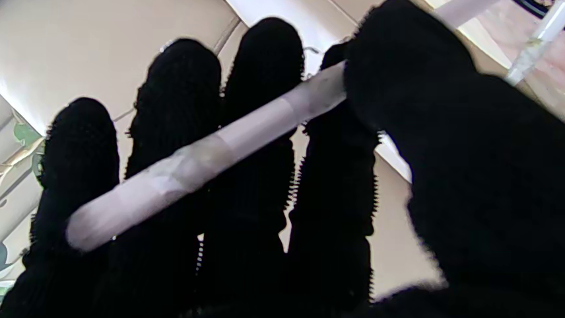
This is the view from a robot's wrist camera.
Prompt: Say which is nearer to the lens: the point at (x=529, y=22) or the white brush seen at (x=237, y=140).
Response: The white brush seen at (x=237, y=140)

Prompt: Say which is nearer to the lens: the point at (x=183, y=32) or the point at (x=154, y=198).
Response: The point at (x=154, y=198)

Prompt: Say which is nearer to the lens: the point at (x=131, y=230) or the point at (x=14, y=87).
Response: The point at (x=131, y=230)

Prompt: Say which is nearer to the lens: the point at (x=418, y=119) or the point at (x=52, y=41).
Response: The point at (x=418, y=119)

Prompt: Estimate, in the real 3D scene, the distance from the point at (x=418, y=119) to the point at (x=14, y=87). No need to be exact.
Response: 360 mm

